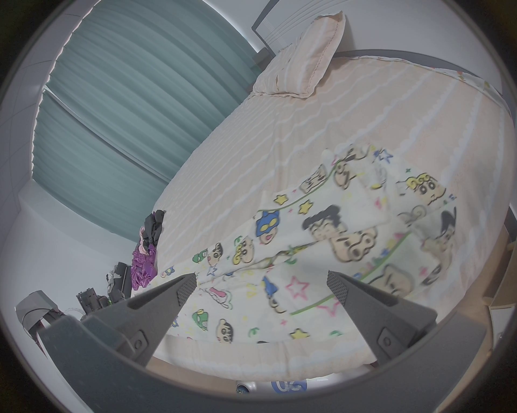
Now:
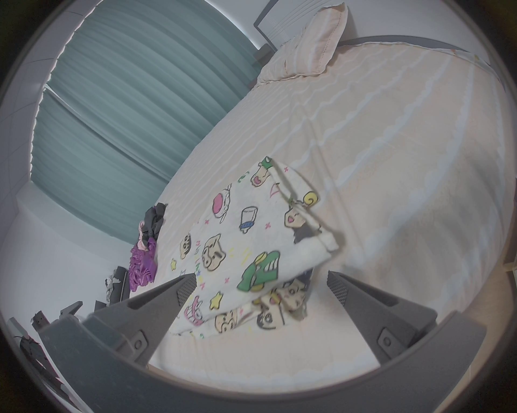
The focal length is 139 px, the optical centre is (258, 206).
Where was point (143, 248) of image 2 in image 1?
[144, 252]
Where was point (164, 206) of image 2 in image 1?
[162, 213]
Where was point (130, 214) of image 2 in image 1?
[131, 212]
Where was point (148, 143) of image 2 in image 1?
[148, 146]
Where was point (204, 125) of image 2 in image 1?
[202, 129]
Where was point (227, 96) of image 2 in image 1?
[226, 101]
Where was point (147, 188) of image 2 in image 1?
[148, 189]
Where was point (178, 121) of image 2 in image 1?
[177, 125]
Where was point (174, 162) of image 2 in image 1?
[173, 164]
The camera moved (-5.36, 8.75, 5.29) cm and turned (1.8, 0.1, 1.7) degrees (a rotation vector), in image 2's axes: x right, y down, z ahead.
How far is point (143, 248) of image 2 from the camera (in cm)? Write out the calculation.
Same point in image 1: (144, 252)
Lens distortion: too large to triangulate
Estimated depth ≈ 59.9 cm
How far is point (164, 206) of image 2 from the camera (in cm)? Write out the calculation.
Same point in image 1: (162, 213)
Lens distortion: too large to triangulate
Estimated depth ≈ 74.9 cm
